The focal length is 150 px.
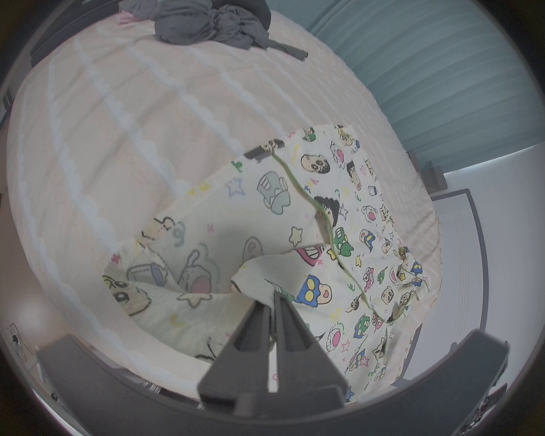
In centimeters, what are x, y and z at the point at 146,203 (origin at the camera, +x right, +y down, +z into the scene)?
(-10.8, -1.2, 10.3)

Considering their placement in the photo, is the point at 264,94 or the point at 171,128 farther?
the point at 264,94

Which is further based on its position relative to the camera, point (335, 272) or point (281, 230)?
point (335, 272)

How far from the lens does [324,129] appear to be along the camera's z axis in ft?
0.804

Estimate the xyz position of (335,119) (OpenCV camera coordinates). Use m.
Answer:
(0.146, -0.228, 0.284)

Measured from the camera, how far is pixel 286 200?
0.170 meters

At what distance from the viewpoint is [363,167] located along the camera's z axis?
0.941 ft

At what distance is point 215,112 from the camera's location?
14.7 cm

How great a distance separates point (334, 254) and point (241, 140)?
0.611 ft

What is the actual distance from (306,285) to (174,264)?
0.457ft

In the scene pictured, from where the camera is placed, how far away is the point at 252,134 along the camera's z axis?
16.6 centimetres

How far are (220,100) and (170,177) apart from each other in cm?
12.3

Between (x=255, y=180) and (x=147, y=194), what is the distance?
0.106 metres

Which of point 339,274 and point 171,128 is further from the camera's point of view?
point 339,274

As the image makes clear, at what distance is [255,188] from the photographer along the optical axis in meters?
0.154

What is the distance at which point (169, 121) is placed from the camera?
119 mm

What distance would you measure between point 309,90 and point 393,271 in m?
0.478

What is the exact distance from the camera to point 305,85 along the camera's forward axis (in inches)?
10.25

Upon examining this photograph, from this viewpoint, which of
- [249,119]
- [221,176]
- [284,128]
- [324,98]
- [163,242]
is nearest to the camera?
[163,242]

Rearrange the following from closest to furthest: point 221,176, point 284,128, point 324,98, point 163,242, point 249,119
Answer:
point 163,242
point 221,176
point 249,119
point 284,128
point 324,98

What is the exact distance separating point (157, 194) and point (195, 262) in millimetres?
69

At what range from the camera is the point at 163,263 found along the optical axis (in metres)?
0.100

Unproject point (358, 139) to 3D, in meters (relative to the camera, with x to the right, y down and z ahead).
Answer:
(0.231, -0.209, 0.328)
